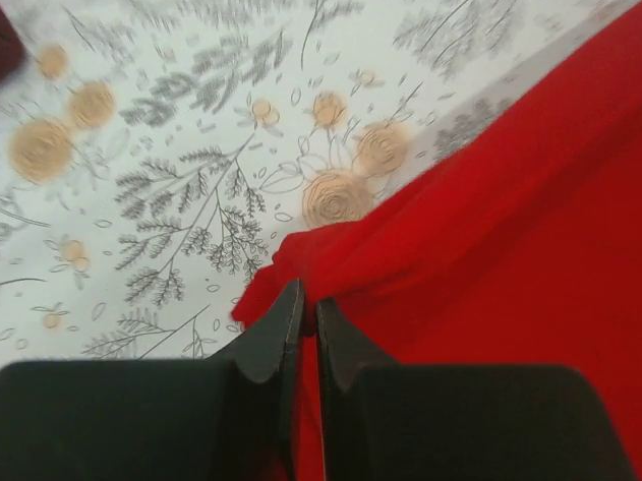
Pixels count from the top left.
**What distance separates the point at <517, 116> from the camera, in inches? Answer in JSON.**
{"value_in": 6.6}

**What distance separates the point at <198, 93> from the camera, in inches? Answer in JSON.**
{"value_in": 9.2}

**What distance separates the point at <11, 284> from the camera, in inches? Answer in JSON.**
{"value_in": 9.0}

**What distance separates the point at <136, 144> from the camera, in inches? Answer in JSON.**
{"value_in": 9.2}

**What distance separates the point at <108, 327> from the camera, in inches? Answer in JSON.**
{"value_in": 8.9}

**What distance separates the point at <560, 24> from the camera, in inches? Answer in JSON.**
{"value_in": 9.0}

